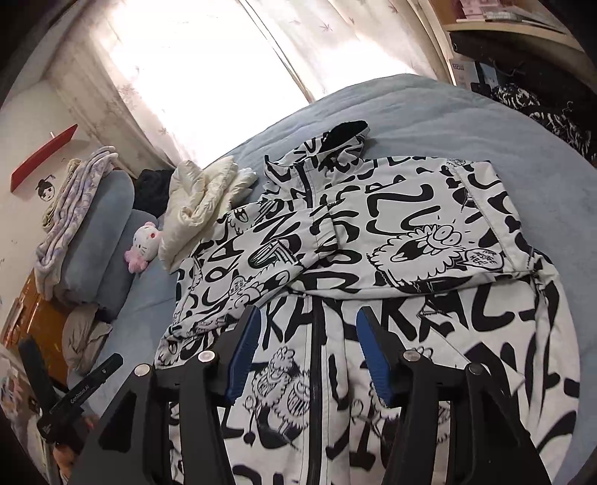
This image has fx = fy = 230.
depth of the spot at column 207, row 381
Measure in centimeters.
6.4 centimeters
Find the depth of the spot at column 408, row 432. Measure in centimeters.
4.3 centimeters
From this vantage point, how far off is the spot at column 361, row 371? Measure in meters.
0.254 meters
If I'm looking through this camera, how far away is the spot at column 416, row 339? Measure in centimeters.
25.8 centimeters
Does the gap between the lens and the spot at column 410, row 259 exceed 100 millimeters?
Yep
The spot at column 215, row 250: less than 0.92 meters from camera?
Yep
